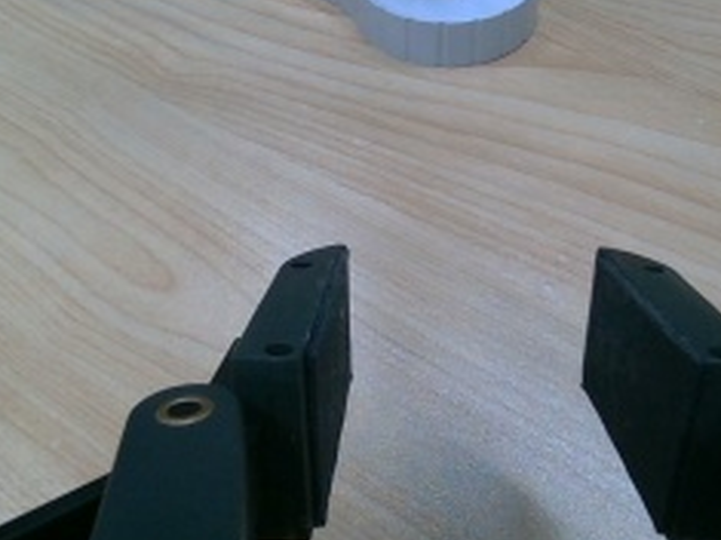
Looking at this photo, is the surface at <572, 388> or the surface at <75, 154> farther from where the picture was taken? The surface at <75, 154>
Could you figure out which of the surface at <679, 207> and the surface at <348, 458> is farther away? The surface at <679, 207>
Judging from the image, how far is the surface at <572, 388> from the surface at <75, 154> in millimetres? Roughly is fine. 143 millimeters
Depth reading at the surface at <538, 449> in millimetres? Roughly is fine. 128 millimeters
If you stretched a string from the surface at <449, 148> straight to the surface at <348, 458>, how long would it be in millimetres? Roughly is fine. 90 millimeters
